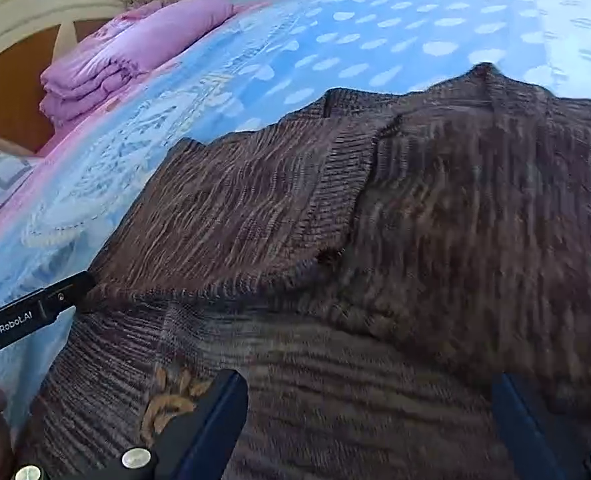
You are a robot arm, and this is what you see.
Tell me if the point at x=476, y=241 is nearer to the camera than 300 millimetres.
Yes
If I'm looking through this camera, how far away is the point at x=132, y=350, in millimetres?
Approx. 209 millimetres
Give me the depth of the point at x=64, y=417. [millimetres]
Approx. 195 millimetres
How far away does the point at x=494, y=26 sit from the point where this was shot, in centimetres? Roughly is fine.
Approx. 31 centimetres
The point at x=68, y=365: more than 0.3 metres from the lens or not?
No
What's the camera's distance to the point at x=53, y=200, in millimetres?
Approx. 525 millimetres
